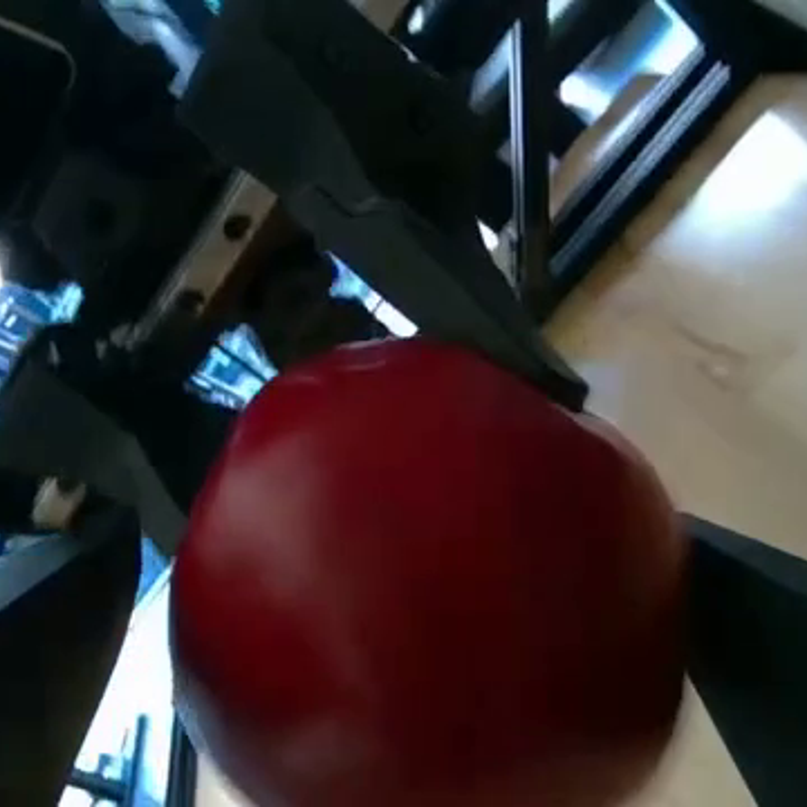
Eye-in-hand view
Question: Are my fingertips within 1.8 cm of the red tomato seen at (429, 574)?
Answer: No

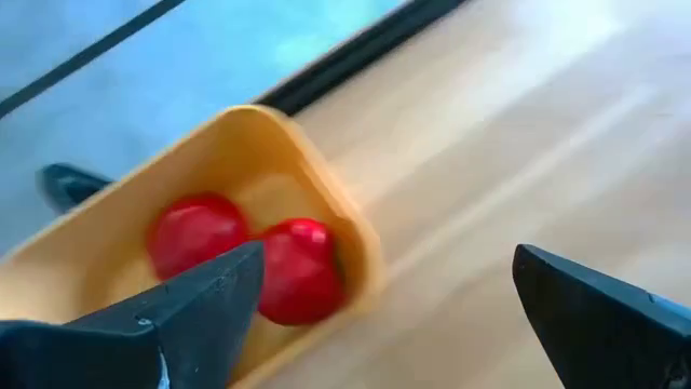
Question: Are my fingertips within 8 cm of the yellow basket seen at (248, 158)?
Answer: No

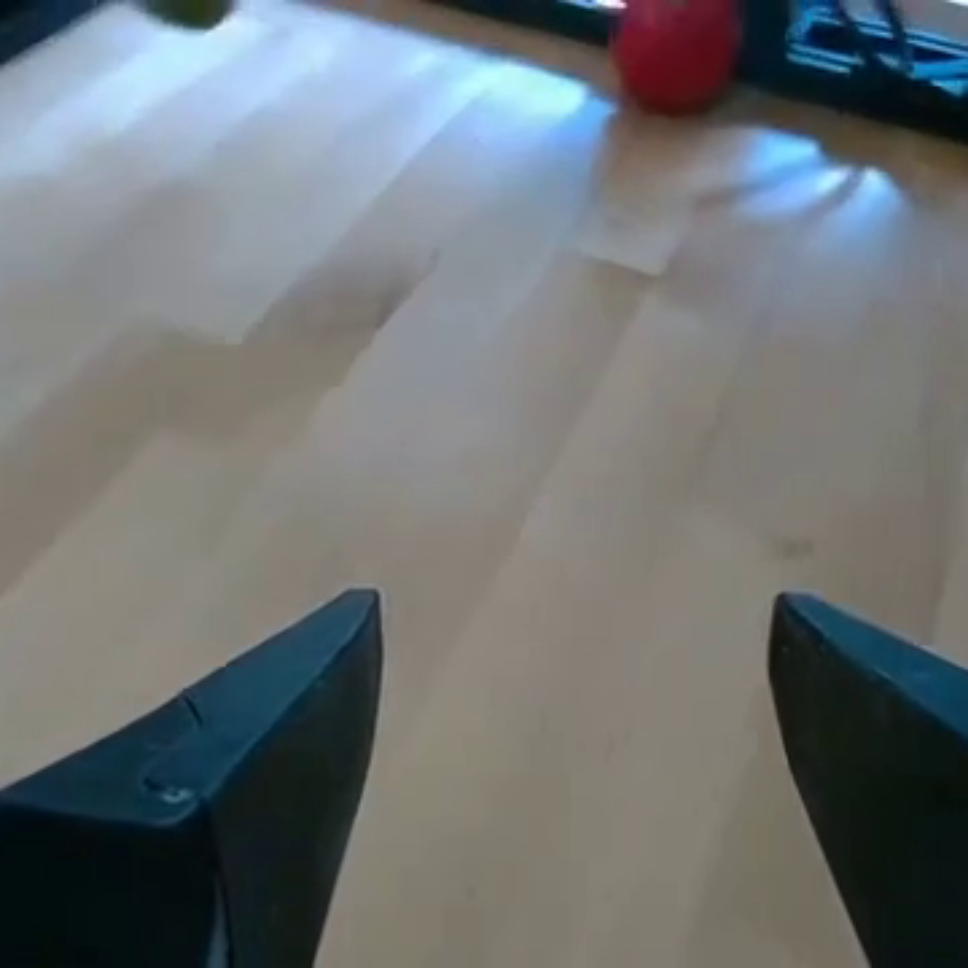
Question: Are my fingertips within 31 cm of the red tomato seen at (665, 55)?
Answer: No

